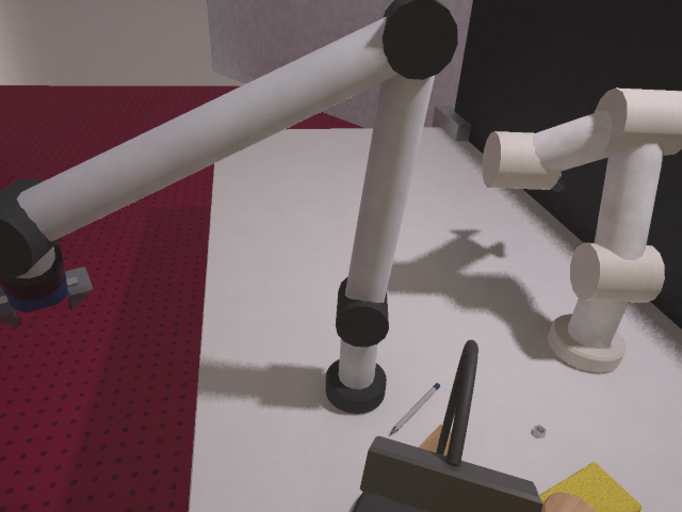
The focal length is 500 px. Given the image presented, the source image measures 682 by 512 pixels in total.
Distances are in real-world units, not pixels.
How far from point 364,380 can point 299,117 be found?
412 millimetres

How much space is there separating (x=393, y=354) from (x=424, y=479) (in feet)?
1.998

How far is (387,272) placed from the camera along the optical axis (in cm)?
64.4

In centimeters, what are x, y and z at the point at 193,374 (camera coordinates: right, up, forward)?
(-47.5, -38.3, 160.2)

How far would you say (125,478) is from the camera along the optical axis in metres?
1.291

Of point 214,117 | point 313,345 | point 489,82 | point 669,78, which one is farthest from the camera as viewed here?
point 489,82

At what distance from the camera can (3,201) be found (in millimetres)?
470

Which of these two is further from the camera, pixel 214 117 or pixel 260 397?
pixel 260 397

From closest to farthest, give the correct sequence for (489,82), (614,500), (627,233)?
(614,500) < (627,233) < (489,82)

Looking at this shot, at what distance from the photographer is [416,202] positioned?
1.377 metres

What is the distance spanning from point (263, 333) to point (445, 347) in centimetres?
32.7

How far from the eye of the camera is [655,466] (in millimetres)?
700

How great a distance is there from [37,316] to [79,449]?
0.668 meters

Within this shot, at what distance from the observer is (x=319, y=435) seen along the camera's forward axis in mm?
717

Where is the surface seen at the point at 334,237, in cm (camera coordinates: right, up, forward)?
(-1.7, 4.5, 119.4)

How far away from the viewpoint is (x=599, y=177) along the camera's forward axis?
116.1 centimetres

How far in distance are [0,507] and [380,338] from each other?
3.764 feet

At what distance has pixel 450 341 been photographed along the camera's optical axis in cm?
90.0

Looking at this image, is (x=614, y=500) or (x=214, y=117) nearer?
(x=214, y=117)

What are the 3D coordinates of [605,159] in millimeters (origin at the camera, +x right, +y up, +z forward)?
(605, 220, 1137)

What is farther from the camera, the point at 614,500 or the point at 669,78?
the point at 669,78

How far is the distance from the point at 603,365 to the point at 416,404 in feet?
1.109

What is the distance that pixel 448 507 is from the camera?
0.841ft
